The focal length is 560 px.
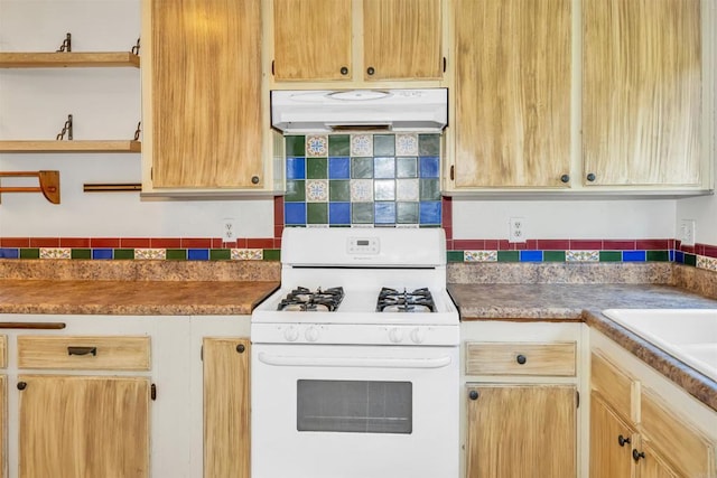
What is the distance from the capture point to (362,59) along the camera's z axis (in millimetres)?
2141

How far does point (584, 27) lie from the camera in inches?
82.1

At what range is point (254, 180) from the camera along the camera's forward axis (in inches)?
86.0

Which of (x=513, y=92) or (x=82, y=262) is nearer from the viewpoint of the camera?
(x=513, y=92)

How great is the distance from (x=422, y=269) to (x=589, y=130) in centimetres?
83

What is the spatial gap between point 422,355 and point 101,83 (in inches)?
72.6

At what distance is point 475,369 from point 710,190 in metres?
1.12

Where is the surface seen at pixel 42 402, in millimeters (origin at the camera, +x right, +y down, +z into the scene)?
(-1088, 562, 1933)

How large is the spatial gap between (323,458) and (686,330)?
1.22 meters

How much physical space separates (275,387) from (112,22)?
1.78m

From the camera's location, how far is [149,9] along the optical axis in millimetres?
2182

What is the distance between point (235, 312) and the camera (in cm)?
193

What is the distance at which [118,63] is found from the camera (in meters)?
2.35

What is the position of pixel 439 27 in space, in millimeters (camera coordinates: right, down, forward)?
(306, -798, 2119)

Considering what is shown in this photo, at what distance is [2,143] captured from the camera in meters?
2.31

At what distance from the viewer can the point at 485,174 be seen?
212cm

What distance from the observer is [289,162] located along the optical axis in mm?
2490

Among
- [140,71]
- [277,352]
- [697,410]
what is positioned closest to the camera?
[697,410]

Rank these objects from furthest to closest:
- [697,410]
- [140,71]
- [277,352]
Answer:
[140,71], [277,352], [697,410]

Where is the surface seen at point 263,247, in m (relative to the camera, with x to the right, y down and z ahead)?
(-0.42, 0.04, 2.51)

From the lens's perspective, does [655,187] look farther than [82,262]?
No

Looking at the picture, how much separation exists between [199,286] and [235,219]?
0.35 metres

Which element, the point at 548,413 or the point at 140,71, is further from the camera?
the point at 140,71
